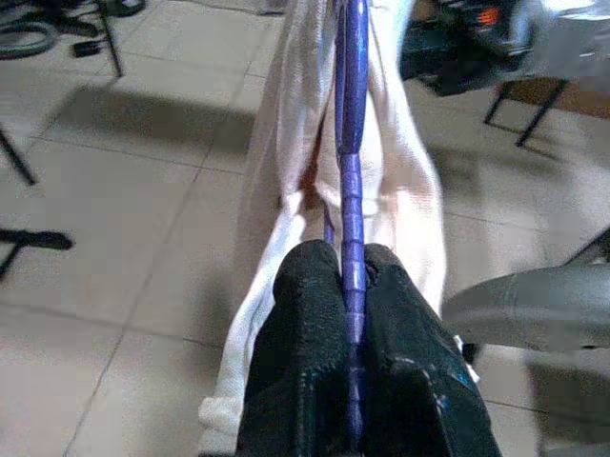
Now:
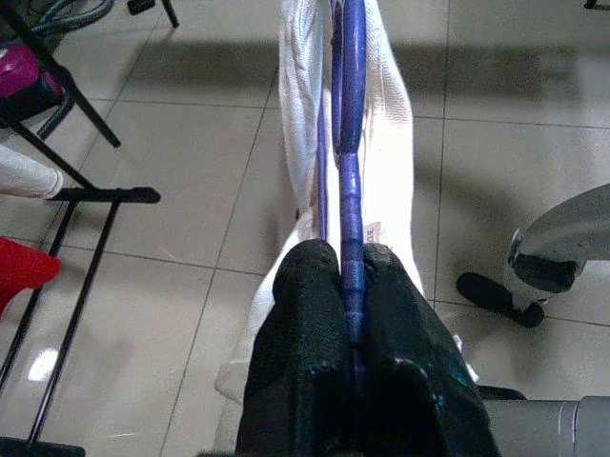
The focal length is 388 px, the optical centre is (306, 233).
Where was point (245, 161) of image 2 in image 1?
[173, 217]
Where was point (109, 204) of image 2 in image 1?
[9, 245]
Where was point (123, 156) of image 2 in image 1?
[37, 196]
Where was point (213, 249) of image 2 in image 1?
[124, 307]
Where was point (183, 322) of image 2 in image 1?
[75, 388]
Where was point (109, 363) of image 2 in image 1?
out of view
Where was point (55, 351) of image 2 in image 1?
out of view
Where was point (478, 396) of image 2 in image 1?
on the gripper
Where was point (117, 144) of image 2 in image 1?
[33, 182]
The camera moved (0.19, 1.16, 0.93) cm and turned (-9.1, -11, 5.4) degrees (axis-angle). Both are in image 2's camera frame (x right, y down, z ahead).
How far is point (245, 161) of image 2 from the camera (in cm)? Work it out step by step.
In image 1: (173, 217)
Lens distortion: small
With the camera's turn undone = (173, 217) rotated by (9.1, 11, -5.4) degrees = (247, 165)
Disparity in y = 165 - 161 = 4 px, too small to triangulate
Estimated depth: about 108.4 cm
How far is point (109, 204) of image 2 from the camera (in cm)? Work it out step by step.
In image 1: (9, 245)
Lens distortion: small
With the camera's turn undone = (9, 245) rotated by (9.1, 11, -5.4) degrees = (112, 207)
Disparity in x = 112 - 109 = 3 px, too small to triangulate
Estimated depth: about 107.9 cm
